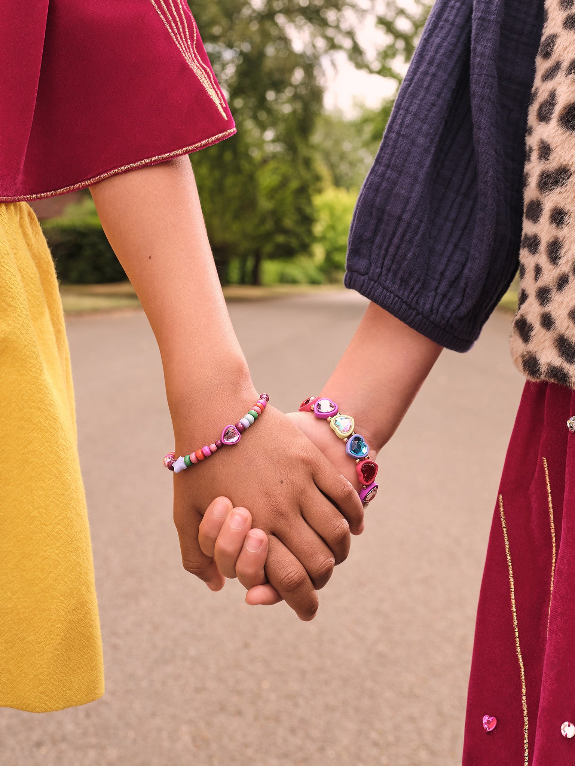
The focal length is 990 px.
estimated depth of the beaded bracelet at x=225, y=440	43.3 centimeters
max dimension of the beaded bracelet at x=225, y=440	5.4 centimeters
